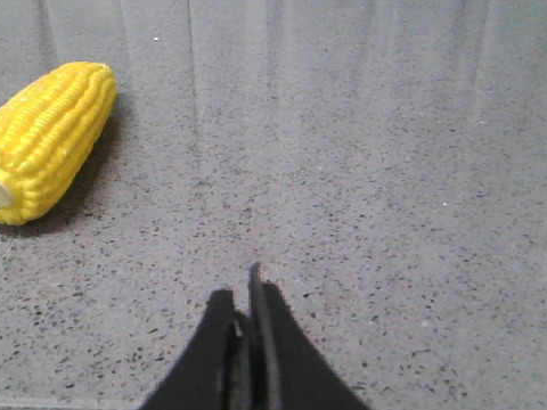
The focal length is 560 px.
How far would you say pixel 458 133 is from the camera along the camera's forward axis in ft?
1.229

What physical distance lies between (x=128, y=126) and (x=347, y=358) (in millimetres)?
234

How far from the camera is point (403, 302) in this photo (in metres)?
0.235

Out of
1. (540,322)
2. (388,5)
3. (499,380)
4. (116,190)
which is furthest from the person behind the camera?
(388,5)

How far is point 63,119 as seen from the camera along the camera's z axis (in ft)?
0.930

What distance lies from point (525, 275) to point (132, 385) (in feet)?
0.557

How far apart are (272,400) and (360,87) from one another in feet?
1.300

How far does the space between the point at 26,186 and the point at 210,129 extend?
0.487 ft

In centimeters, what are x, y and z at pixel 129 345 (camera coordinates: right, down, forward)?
(-5.4, 5.2, 20.9)

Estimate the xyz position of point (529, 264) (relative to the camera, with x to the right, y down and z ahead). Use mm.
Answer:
(112, 26, 259)

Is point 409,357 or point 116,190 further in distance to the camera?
point 116,190

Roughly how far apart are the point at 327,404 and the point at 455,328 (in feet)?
0.532

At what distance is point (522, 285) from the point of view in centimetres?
24.6

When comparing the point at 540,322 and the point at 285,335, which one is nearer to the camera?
the point at 285,335

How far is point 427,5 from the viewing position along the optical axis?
27.28 inches

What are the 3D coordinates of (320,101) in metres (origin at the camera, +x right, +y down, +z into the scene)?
(0.035, -0.077, 0.418)

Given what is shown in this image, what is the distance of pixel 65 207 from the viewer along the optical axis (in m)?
0.287

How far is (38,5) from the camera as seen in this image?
68.0 cm

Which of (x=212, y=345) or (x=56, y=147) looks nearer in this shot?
(x=212, y=345)

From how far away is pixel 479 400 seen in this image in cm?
19.6

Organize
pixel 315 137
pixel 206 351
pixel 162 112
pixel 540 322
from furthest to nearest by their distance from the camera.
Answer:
pixel 162 112 → pixel 315 137 → pixel 540 322 → pixel 206 351

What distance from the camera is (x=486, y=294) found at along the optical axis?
0.240m

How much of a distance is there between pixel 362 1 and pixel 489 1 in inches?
6.03
